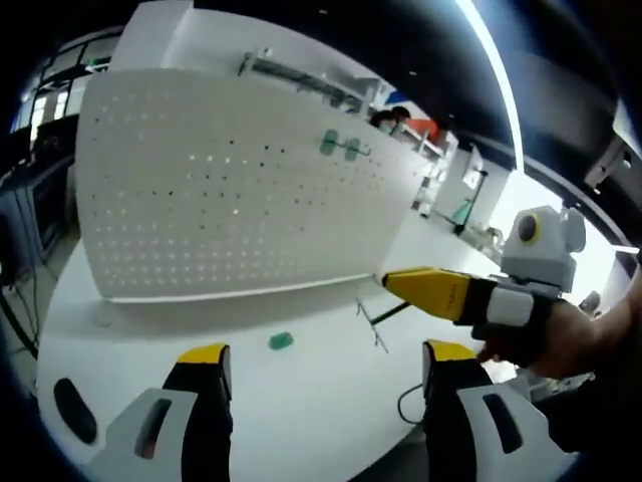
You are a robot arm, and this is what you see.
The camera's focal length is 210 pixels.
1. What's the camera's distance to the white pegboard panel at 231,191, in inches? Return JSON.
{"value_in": 11.0}
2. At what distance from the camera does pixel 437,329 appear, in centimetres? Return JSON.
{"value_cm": 48.2}
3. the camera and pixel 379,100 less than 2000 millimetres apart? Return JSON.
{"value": false}
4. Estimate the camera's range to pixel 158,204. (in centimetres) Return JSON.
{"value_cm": 22.5}
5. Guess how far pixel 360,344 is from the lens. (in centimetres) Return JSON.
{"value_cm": 38.3}
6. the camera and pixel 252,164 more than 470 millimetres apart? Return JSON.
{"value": false}
